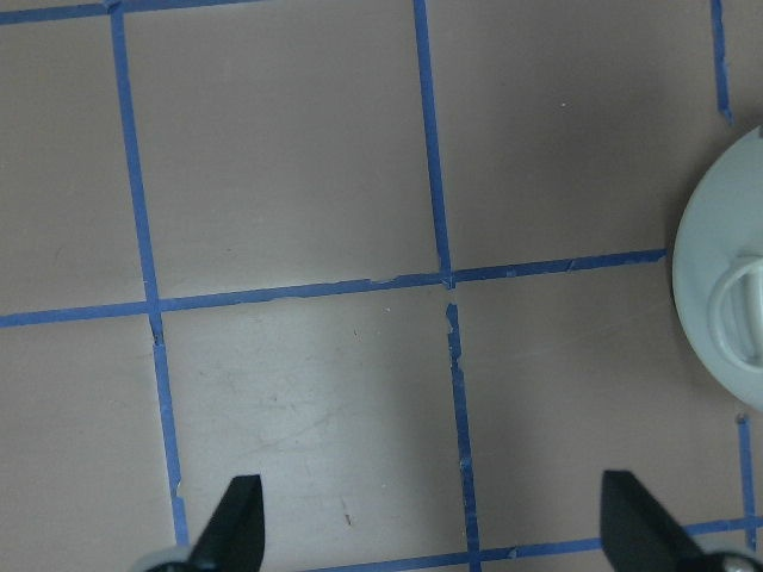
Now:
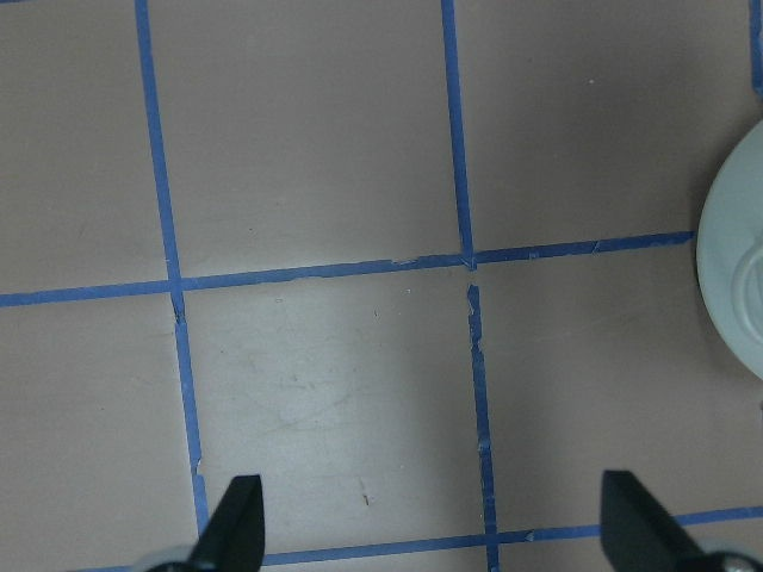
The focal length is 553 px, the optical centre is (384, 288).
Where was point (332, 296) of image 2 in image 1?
[311, 315]
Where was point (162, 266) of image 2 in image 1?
[140, 287]
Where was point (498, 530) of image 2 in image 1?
[481, 548]
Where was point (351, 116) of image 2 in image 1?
[329, 137]
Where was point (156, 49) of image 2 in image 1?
[134, 71]
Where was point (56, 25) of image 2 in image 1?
[33, 48]
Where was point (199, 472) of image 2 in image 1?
[179, 494]
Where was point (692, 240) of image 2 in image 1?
[666, 257]
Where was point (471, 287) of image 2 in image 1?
[450, 306]
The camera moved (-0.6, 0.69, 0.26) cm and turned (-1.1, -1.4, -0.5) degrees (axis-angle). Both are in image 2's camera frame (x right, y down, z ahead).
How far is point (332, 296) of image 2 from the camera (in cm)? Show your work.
Match in image 1: (311, 315)
Lens distortion: small
With the camera's turn undone = (311, 315) rotated by (1.1, 1.4, 0.5) degrees = (325, 304)
Parallax in y = 304 - 296 = 8 px, too small to triangulate
Depth ~ 45.3 cm
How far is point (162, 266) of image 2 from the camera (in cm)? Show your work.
Match in image 1: (140, 287)
Lens distortion: small
With the camera's turn undone = (140, 287) rotated by (1.1, 1.4, 0.5) degrees = (156, 274)
Parallax in y = 274 - 266 = 8 px, too small to triangulate
Depth ~ 45.0 cm
